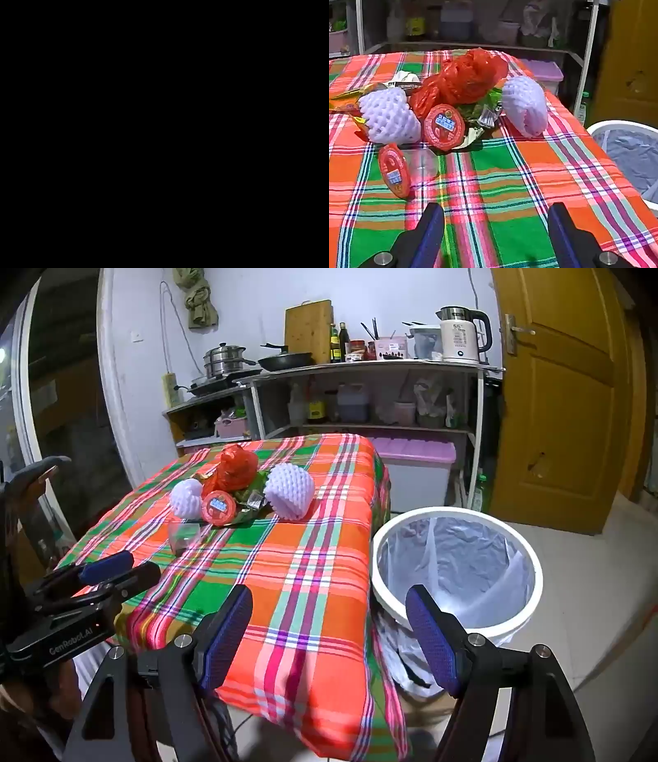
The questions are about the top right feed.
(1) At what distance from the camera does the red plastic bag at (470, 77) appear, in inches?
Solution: That's 9.8 in.
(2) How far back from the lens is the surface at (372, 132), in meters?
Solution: It's 0.230 m away.
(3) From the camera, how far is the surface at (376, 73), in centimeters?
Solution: Estimated at 46.7 cm.
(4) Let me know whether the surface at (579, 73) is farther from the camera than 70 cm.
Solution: Yes
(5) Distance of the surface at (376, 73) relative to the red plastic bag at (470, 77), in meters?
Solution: Around 0.311 m, point to point.
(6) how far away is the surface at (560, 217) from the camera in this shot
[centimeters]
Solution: The depth is 10.4 cm.
